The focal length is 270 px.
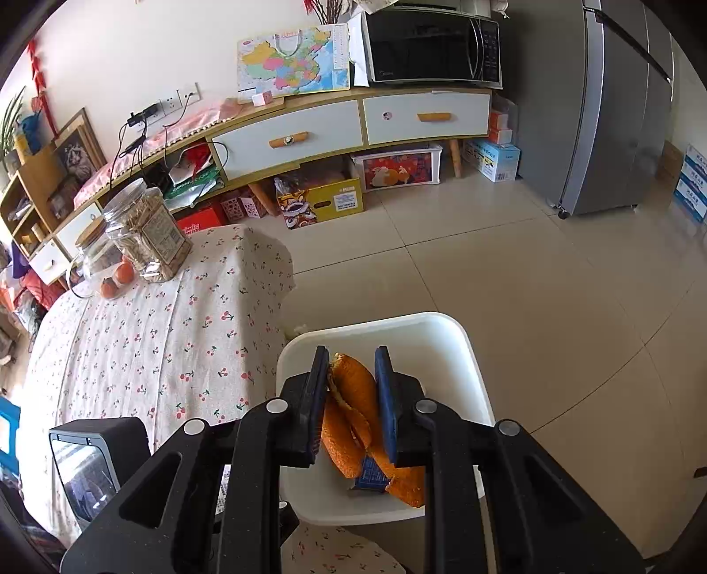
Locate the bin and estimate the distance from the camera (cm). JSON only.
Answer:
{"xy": [442, 335], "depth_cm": 32.2}

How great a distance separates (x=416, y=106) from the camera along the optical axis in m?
0.731

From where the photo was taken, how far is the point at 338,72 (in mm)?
723

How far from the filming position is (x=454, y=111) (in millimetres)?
752

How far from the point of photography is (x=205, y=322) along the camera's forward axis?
29.9 centimetres

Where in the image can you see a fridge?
(618, 110)

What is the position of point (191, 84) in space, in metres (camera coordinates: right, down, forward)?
(-0.635, -0.801, 0.695)

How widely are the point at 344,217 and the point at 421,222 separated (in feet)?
0.855

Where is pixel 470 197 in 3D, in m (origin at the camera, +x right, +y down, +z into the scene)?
(0.438, -0.340, 0.919)

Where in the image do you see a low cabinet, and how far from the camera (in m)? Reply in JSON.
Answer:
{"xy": [353, 128], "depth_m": 0.768}

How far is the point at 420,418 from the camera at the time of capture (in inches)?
2.90

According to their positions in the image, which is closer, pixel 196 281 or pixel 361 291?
pixel 196 281

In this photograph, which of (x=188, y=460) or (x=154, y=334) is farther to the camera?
(x=154, y=334)

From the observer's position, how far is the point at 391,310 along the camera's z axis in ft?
2.161

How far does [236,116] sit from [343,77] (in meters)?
0.388

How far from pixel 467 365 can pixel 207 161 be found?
0.950 metres

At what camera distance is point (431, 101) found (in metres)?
0.718

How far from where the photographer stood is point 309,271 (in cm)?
77.6

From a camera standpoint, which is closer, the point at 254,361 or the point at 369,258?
the point at 254,361

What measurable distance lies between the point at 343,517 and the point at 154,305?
0.369 metres
